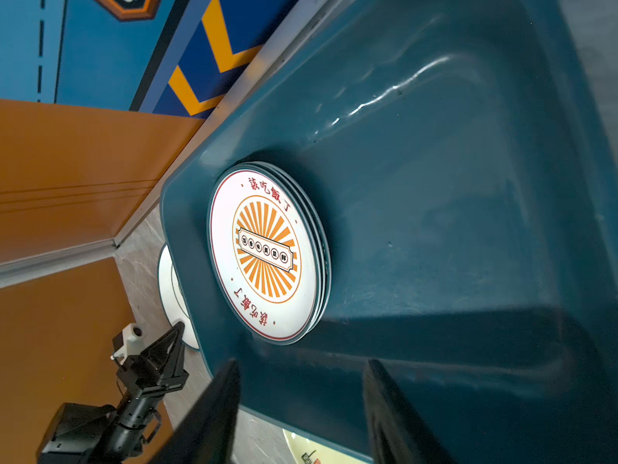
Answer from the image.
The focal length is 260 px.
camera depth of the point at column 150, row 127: 34 centimetres
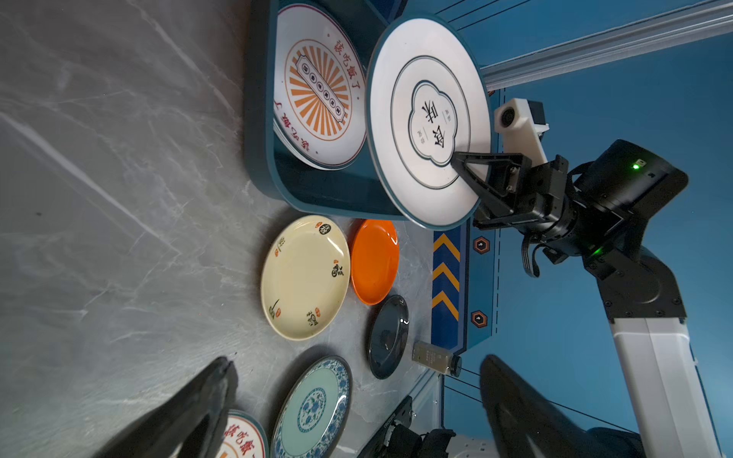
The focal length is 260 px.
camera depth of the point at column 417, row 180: 24 centimetres
